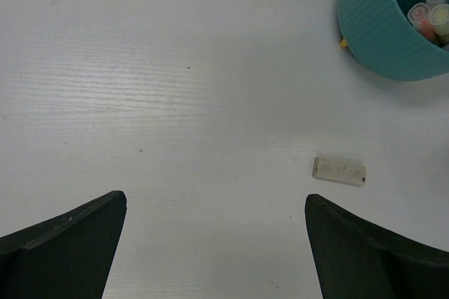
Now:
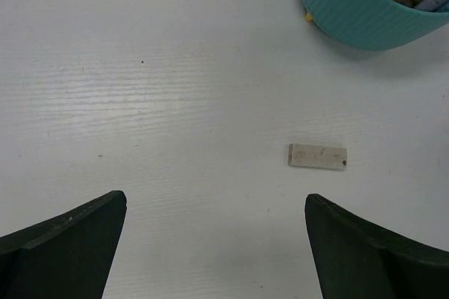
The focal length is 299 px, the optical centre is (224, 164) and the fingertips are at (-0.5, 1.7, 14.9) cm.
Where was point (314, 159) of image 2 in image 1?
[337, 173]
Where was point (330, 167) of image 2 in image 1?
[351, 182]
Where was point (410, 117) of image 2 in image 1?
[424, 144]
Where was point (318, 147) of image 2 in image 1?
[341, 163]
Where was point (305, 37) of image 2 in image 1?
[338, 62]
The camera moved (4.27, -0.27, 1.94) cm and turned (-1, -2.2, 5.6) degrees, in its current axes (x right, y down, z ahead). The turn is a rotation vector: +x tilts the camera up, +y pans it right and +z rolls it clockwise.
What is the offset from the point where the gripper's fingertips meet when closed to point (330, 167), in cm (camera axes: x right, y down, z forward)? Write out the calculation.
Match in image 1: (351, 182)
Lens distortion: small
With the camera's turn undone = (351, 182) rotated by (1, 2.2, -5.6) degrees = (366, 164)
Shift in x = 366 - 330 = 36 px
Pixels from centre = 366 - 224 = 142 px
Depth = (focal length * move right - pixels from centre * move ahead) / shift = (299 * 4.27 - 142 * 1.94) / 36 = (1276.73 - 275.48) / 36 = 1001.25 / 36 = 27.8 cm
Right of the camera = (x - centre x) * depth / focal length = (330 - 224) * 27.8 / 299 = 9.9 cm
Down from the camera = (y - centre y) * depth / focal length = (167 - 164) * 27.8 / 299 = 0.3 cm
From the fingertips = (right, down, depth) - fingertips = (9.9, 0.3, 27.8) - (-0.5, 1.7, 14.9) = (10.4, -1.4, 12.9) cm
Between the fingers? no
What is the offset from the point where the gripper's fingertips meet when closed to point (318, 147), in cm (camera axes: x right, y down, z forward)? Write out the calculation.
Match in image 1: (341, 163)
Lens distortion: small
With the camera's turn undone = (341, 163) rotated by (1, 2.2, -5.6) degrees = (354, 146)
Shift in x = 354 - 318 = 36 px
Pixels from centre = 354 - 224 = 130 px
Depth = (focal length * move right - pixels from centre * move ahead) / shift = (299 * 4.27 - 130 * 1.94) / 36 = (1276.73 - 252.2) / 36 = 1024.53 / 36 = 28.5 cm
Right of the camera = (x - centre x) * depth / focal length = (318 - 224) * 28.5 / 299 = 9.0 cm
Down from the camera = (y - centre y) * depth / focal length = (147 - 164) * 28.5 / 299 = -1.6 cm
From the fingertips = (right, down, depth) - fingertips = (9.0, -1.6, 28.5) - (-0.5, 1.7, 14.9) = (9.5, -3.3, 13.6) cm
Between the fingers? no
